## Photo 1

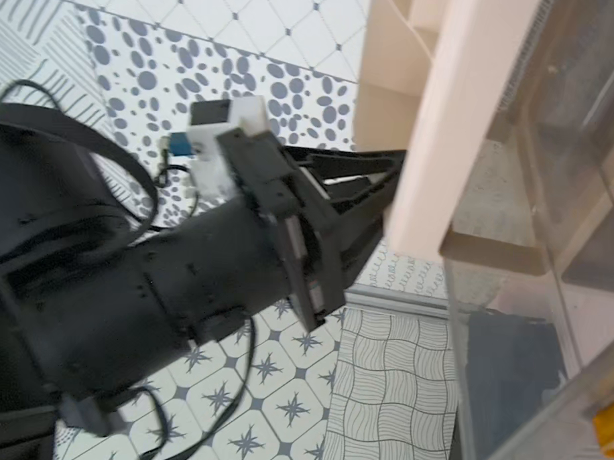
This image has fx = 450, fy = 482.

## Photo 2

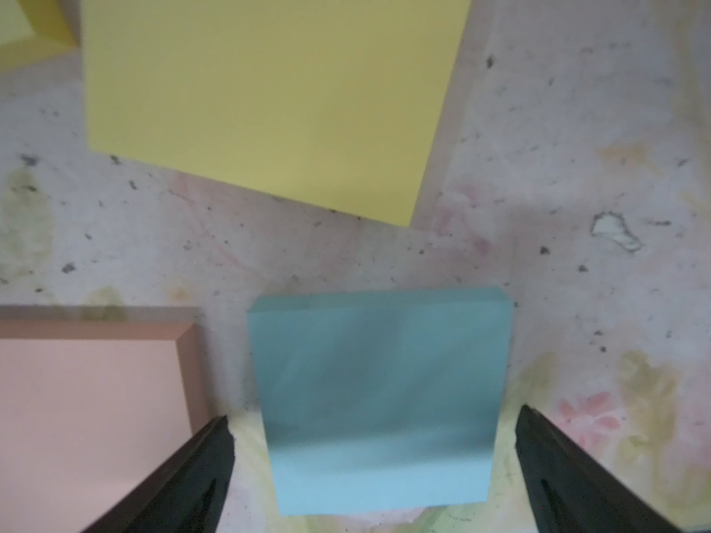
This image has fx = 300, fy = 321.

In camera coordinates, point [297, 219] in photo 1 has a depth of 8.5 inches.
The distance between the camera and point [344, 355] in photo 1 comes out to 30.6 inches.
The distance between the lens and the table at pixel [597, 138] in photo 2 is 3.1 inches.
